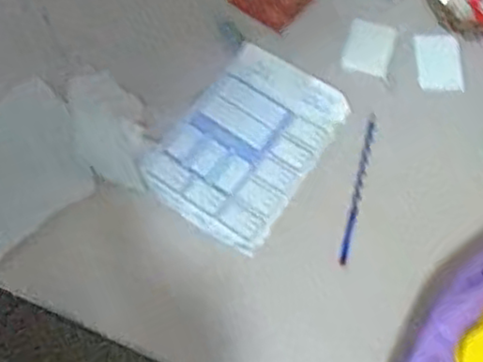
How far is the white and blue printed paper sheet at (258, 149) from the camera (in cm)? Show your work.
Edge pixels: (297, 67), (191, 224)
Real span: about 19.9 cm
Apparent span = sqrt((297 - 191)^2 + (224 - 67)^2) = 189 px
Focal length: about 690 px
Distance = focal length * real span / apparent span = 690 * 19.9 / 189 = 72.7 cm
